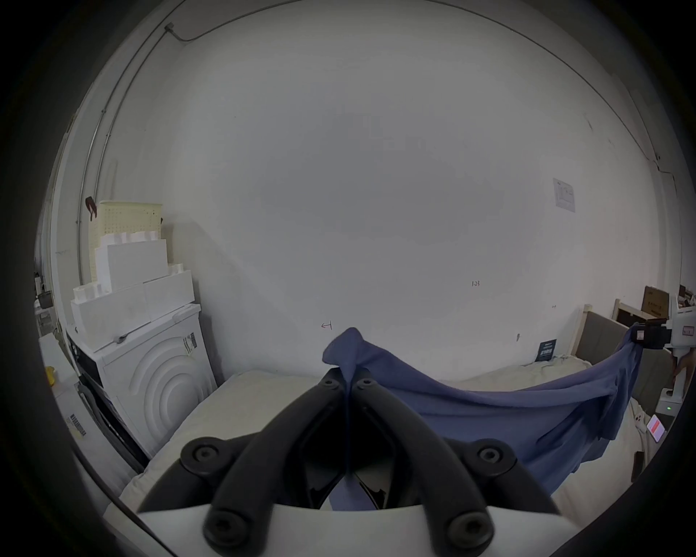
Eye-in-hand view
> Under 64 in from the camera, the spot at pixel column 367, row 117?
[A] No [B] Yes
B
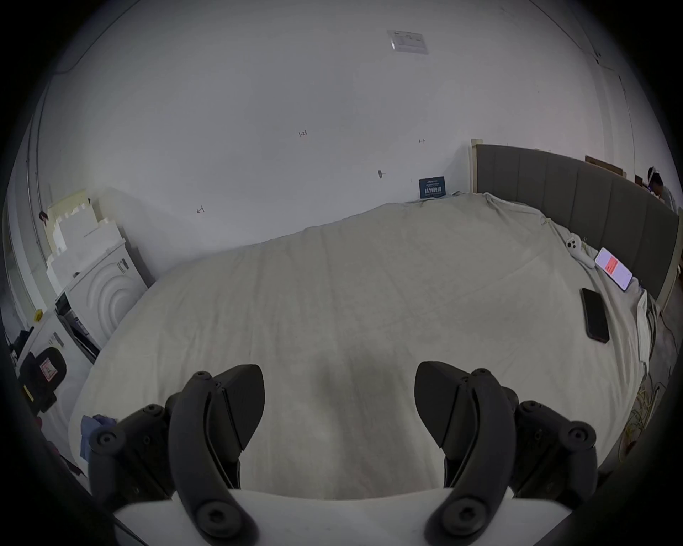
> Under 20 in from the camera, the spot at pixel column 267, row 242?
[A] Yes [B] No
B
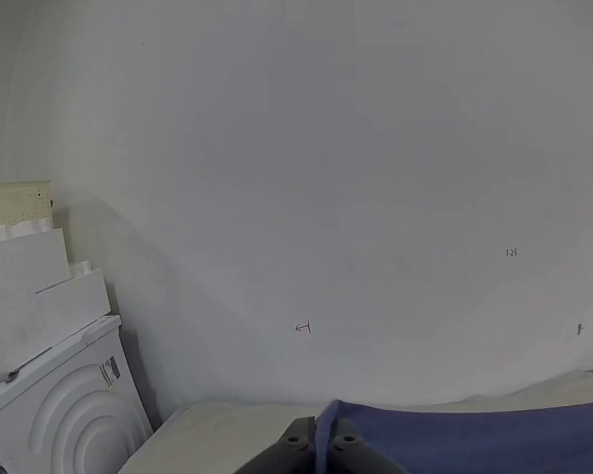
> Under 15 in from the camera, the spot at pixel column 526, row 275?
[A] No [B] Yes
A
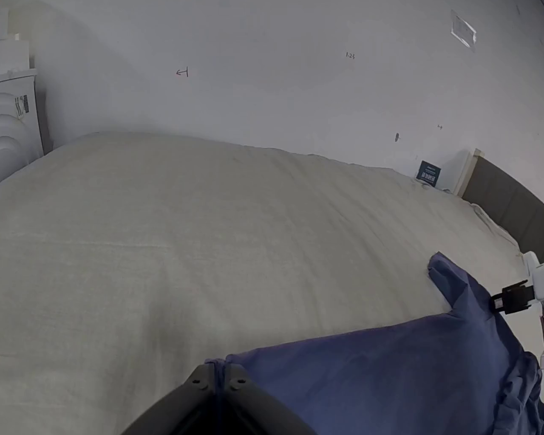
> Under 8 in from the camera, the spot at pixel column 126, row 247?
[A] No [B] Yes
A
